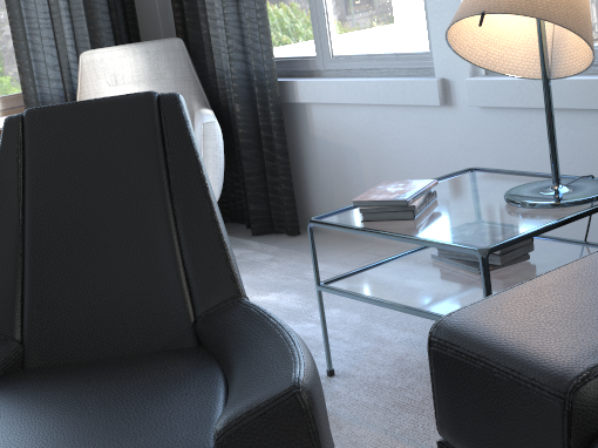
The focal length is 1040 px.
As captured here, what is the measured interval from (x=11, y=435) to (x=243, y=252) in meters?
2.33

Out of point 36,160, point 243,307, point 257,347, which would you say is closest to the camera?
point 257,347

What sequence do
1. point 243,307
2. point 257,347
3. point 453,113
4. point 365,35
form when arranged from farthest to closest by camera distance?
point 365,35
point 453,113
point 243,307
point 257,347

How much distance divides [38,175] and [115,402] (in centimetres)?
56

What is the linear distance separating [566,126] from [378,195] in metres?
0.79

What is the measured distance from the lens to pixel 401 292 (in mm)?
2463

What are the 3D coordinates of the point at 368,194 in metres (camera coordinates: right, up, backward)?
(0.17, 0.07, -2.54)

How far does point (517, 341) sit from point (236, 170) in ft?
9.26

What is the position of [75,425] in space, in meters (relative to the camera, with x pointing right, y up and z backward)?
(-0.35, -0.31, -1.63)

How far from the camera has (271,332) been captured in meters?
1.76

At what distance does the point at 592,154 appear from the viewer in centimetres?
296

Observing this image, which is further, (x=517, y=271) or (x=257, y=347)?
(x=517, y=271)

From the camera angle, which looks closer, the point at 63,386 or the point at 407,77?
the point at 63,386

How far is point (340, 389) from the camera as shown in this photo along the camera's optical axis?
2565mm

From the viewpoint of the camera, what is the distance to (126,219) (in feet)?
6.64

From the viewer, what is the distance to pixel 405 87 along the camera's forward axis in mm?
3450

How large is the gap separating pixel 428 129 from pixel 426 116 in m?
0.04

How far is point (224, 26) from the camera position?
4021 millimetres

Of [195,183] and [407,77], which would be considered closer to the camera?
[195,183]

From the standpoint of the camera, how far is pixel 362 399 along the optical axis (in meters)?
2.49

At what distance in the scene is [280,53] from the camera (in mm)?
4107

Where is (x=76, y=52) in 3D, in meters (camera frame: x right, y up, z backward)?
(-0.93, 0.71, -4.26)

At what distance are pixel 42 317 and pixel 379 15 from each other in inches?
78.2
